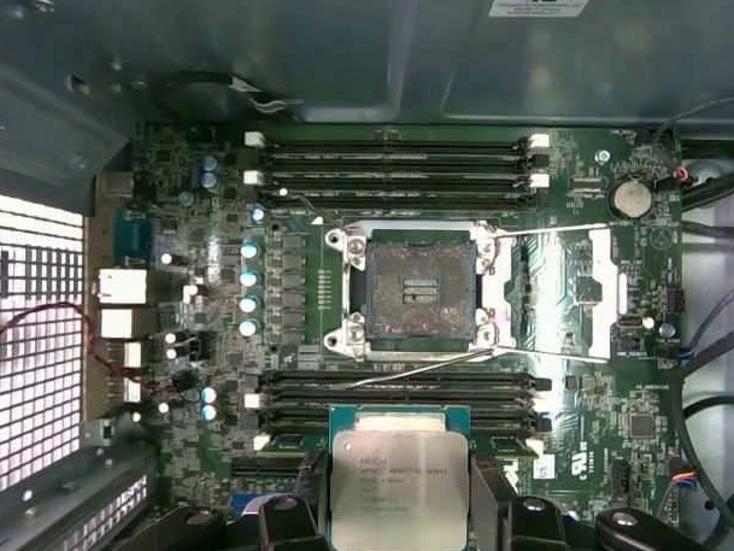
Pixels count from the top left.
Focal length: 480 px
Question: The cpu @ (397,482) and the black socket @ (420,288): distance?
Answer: Just about 124 mm.

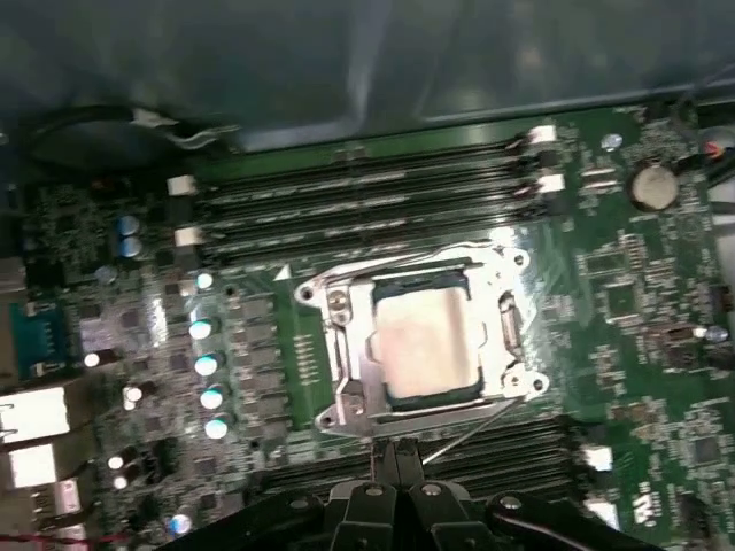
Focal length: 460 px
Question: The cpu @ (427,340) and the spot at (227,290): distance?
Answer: Just about 87 mm.

